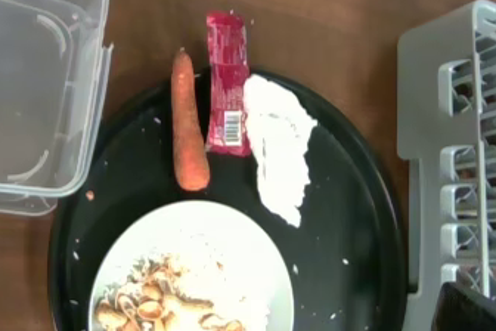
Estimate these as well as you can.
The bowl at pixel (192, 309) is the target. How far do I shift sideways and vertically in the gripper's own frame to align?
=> left by 0.010 m / down by 0.233 m
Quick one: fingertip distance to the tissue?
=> 0.390 m
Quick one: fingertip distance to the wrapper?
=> 0.364 m
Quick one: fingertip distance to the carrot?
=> 0.333 m
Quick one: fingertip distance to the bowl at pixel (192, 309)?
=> 0.328 m
